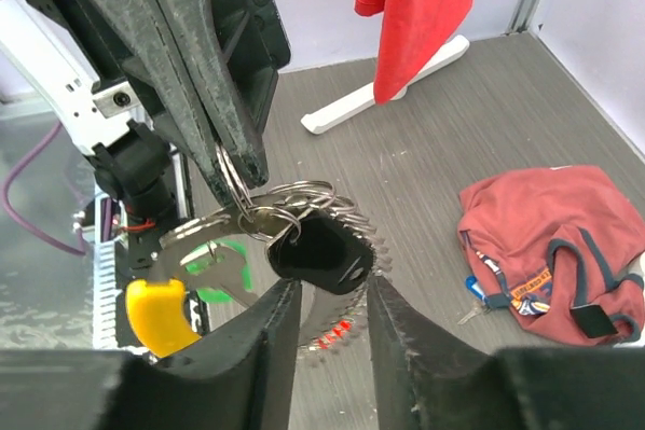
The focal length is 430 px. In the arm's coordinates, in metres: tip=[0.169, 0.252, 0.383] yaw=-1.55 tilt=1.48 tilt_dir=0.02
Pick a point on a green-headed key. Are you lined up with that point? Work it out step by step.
Green-headed key: at (238, 259)
Where the gripper would land, going straight down: (333, 283)
Gap right in the image ≈ -0.029 m
Gap up in the image ≈ -0.003 m
Image right, in the arm's axes = (cos(yaw), sin(yaw)) = (cos(-1.55), sin(-1.55)) = (0.021, -1.000)
Image up, in the arm's axes = (-sin(yaw), cos(yaw)) = (1.000, 0.021)
Move = gap right · image right + gap up · image up = -0.029 · (0.021, -1.000) + (-0.003) · (1.000, 0.021) = (-0.004, 0.029) m
Target = tip + move = (0.169, 0.252) + (-0.004, 0.029) = (0.165, 0.281) m
Distance to move = √((-0.004)² + 0.029²) = 0.029 m
Lined up (within 0.02 m)? 0.029 ≥ 0.02, so no
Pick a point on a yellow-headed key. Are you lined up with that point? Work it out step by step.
Yellow-headed key: at (160, 315)
Where the gripper would land, going straight down: (333, 283)
Gap right in the image ≈ -0.056 m
Gap up in the image ≈ -0.014 m
Image right, in the arm's axes = (cos(yaw), sin(yaw)) = (cos(-1.55), sin(-1.55)) = (0.021, -1.000)
Image up, in the arm's axes = (-sin(yaw), cos(yaw)) = (1.000, 0.021)
Move = gap right · image right + gap up · image up = -0.056 · (0.021, -1.000) + (-0.014) · (1.000, 0.021) = (-0.015, 0.056) m
Target = tip + move = (0.169, 0.252) + (-0.015, 0.056) = (0.154, 0.308) m
Distance to move = √((-0.015)² + 0.056²) = 0.058 m
Lined up (within 0.02 m)? 0.058 ≥ 0.02, so no
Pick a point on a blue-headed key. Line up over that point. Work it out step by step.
Blue-headed key: at (475, 287)
Where the gripper would land, going straight down: (333, 283)
Gap right in the image ≈ 0.193 m
Gap up in the image ≈ 0.181 m
Image right, in the arm's axes = (cos(yaw), sin(yaw)) = (cos(-1.55), sin(-1.55)) = (0.021, -1.000)
Image up, in the arm's axes = (-sin(yaw), cos(yaw)) = (1.000, 0.021)
Move = gap right · image right + gap up · image up = 0.193 · (0.021, -1.000) + 0.181 · (1.000, 0.021) = (0.185, -0.189) m
Target = tip + move = (0.169, 0.252) + (0.185, -0.189) = (0.354, 0.063) m
Distance to move = √(0.185² + (-0.189)²) = 0.264 m
Lined up already (within 0.02 m)? 0.264 ≥ 0.02, so no
